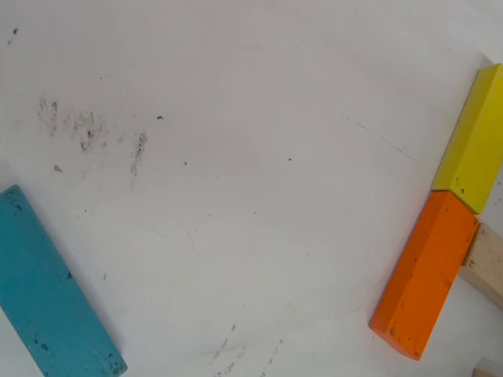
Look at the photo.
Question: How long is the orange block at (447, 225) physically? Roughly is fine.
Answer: about 91 millimeters

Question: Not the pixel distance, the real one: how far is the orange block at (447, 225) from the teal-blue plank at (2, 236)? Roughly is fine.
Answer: about 239 millimeters

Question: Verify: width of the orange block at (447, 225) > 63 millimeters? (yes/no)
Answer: no

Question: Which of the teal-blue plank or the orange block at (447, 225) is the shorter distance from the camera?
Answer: the teal-blue plank

